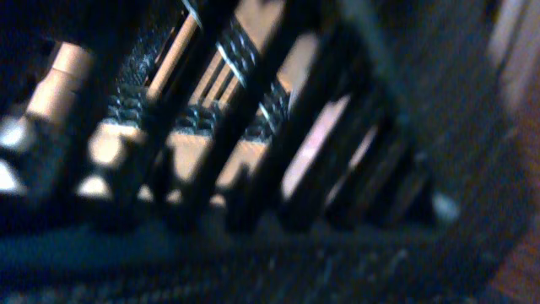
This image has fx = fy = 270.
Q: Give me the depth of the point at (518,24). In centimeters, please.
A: 9.0 centimeters.
